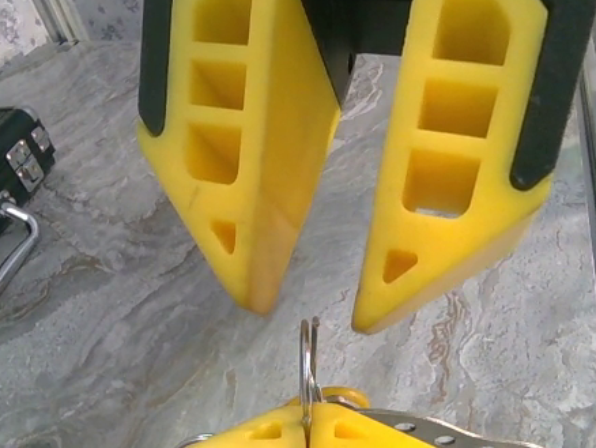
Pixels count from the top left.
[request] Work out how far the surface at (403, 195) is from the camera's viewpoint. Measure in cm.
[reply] 8.4 centimeters.
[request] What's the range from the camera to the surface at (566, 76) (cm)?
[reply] 7.7 centimeters.
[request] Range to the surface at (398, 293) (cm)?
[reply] 8.6 centimeters.
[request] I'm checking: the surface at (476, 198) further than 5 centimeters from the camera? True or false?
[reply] True.
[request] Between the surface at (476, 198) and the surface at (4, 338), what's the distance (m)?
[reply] 0.368 meters.
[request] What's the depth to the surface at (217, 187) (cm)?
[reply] 9.4 centimeters.
